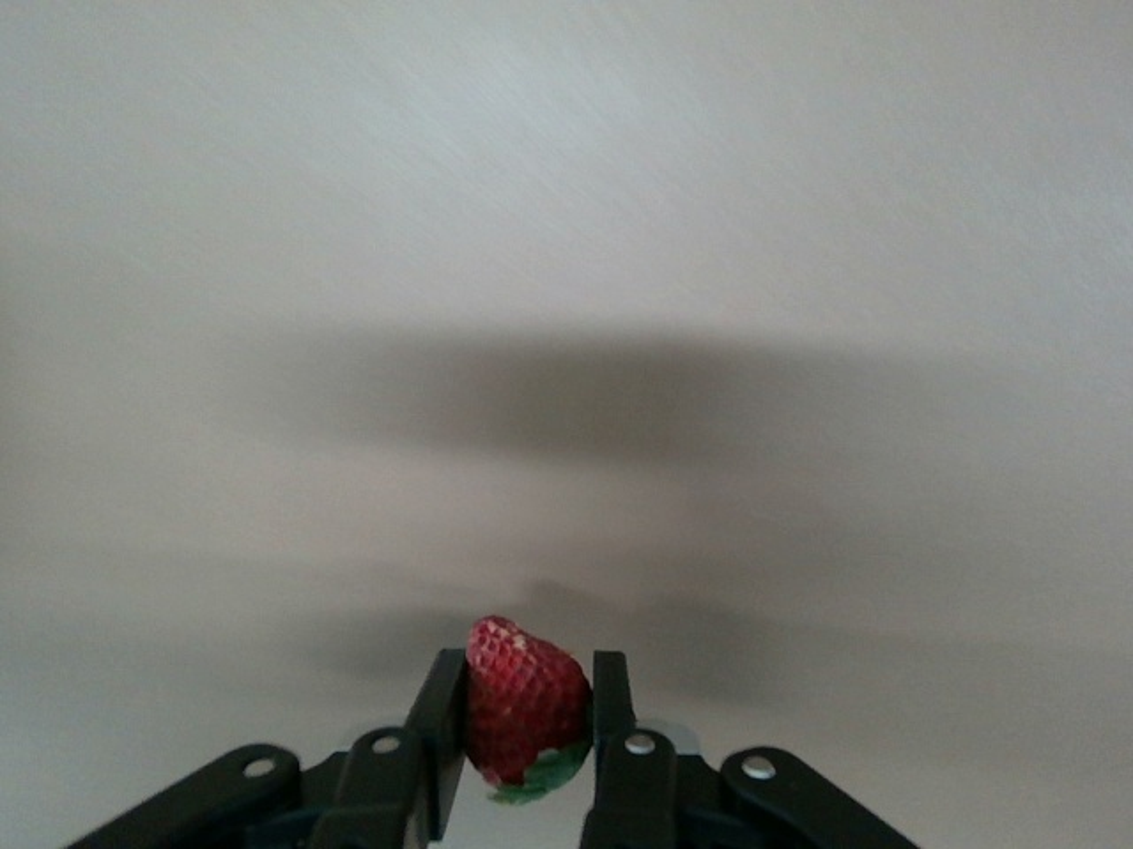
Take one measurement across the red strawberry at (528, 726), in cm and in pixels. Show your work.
Physical span ≈ 3.3 cm
Edge pixels: (528, 634), (528, 800)
Span in the image = 800 − 634 = 166 px
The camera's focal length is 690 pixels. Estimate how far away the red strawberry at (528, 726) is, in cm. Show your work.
Depth = focal length × physical span ÷ span in the image = 690 × 3.3 ÷ 166 = 13.7 cm
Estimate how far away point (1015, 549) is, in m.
0.186
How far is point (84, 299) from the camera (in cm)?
17.2
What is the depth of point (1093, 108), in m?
0.159
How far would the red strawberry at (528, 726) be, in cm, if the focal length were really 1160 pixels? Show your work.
Depth = focal length × physical span ÷ span in the image = 1160 × 3.3 ÷ 166 = 23.1 cm
